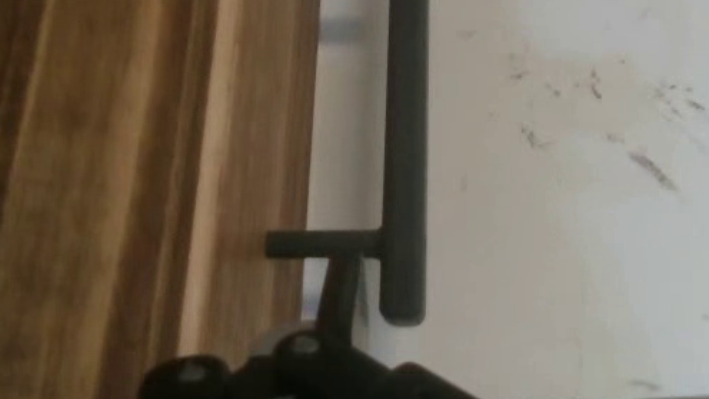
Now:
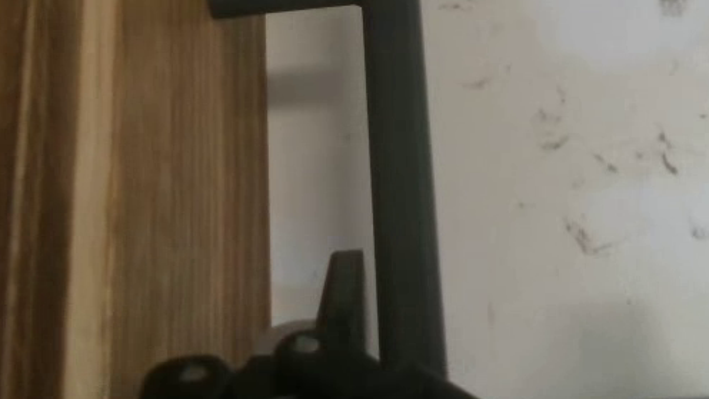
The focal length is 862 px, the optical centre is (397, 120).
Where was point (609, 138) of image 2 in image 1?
[557, 74]
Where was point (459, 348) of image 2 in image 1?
[440, 206]
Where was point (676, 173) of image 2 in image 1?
[600, 99]
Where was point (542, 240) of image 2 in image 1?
[504, 139]
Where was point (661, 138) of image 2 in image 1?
[592, 74]
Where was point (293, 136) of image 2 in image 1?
[335, 63]
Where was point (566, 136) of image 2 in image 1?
[527, 72]
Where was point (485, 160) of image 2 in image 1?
[469, 85]
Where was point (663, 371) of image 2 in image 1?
[580, 226]
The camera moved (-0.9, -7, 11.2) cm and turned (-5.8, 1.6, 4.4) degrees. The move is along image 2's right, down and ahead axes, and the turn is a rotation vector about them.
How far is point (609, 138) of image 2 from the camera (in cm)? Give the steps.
In image 1: (557, 74)
Lens distortion: small
With the camera's turn undone = (557, 74) rotated by (5.8, -1.6, -4.4) degrees = (527, -25)
Shift in y = -25 − 138 = -163 px
Pixels from centre = -25 − 120 = -145 px
Depth = (focal length × move down − pixels from centre × move ahead) ÷ shift = (862 × (-7) − (-145) × 11.2) ÷ (-163) = (-6034 − (-1624)) ÷ (-163) = -4410 ÷ (-163) = 27.1 cm
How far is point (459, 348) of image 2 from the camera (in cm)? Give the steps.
In image 1: (440, 206)
Lens distortion: small
With the camera's turn undone = (440, 206) rotated by (5.8, -1.6, -4.4) degrees = (419, 116)
Shift in y = 116 − 348 = -232 px
Pixels from centre = 116 − 120 = -4 px
Depth = (focal length × move down − pixels from centre × move ahead) ÷ shift = (862 × (-7) − (-4) × 11.2) ÷ (-232) = (-6034 − (-44.8)) ÷ (-232) = -5989.2 ÷ (-232) = 25.8 cm
